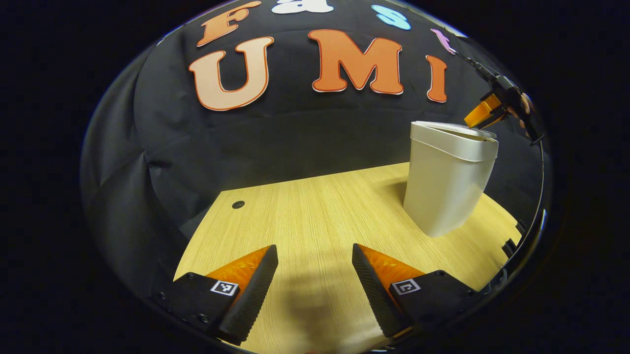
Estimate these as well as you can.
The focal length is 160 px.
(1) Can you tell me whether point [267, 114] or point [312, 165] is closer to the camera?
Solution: point [267, 114]
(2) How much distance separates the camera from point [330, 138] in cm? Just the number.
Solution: 55.2
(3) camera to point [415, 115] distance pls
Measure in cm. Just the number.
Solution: 53.3
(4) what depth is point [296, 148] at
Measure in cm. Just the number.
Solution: 55.3
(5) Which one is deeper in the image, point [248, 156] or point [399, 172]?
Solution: point [399, 172]
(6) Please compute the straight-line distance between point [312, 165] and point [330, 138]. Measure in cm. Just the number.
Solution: 13.8
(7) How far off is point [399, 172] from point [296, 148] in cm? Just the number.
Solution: 46.5
